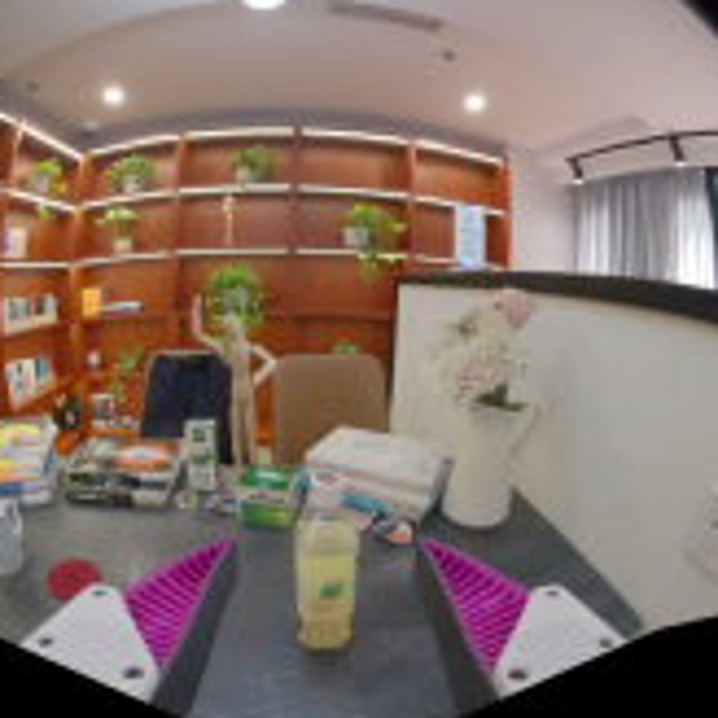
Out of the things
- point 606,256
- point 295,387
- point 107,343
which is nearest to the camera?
point 295,387

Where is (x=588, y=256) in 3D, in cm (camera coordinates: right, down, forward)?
(172.9, -79.7, 239.8)

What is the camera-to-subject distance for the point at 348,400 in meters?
1.335

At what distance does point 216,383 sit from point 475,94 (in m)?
2.198

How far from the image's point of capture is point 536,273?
66.4cm

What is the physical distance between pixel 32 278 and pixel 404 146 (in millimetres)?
2768

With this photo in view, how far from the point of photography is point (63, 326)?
2250 mm

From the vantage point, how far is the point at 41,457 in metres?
0.535

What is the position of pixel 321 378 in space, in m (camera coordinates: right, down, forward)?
(-0.127, 0.066, 1.308)

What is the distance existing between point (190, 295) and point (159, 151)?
3.813 feet

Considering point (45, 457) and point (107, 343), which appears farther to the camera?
point (107, 343)

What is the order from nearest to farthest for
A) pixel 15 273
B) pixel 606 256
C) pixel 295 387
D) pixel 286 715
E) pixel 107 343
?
pixel 286 715 → pixel 295 387 → pixel 15 273 → pixel 606 256 → pixel 107 343

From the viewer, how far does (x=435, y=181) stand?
8.594 ft

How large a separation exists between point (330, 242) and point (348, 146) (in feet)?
2.499

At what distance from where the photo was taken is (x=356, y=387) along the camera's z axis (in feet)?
4.419

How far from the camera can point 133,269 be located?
237.9cm

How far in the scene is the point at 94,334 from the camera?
2.409 meters

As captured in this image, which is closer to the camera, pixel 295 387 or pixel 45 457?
pixel 45 457

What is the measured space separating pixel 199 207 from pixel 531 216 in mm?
2407

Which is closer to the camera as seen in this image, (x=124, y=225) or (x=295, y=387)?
(x=295, y=387)

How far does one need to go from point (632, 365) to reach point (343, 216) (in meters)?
2.409

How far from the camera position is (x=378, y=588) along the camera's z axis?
1.459 feet

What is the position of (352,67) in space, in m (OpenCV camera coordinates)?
(0.015, -1.661, 1.683)
